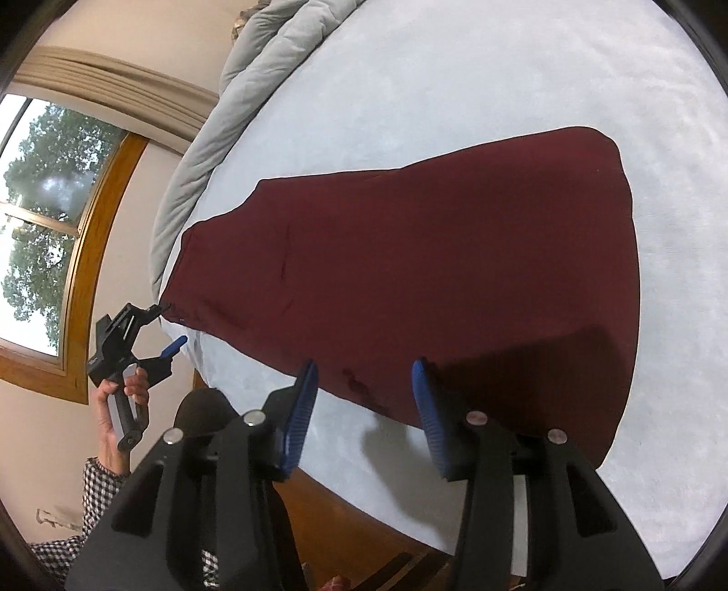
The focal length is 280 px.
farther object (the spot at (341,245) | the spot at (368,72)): the spot at (368,72)
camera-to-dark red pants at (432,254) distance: 160 millimetres
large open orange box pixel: not in this picture
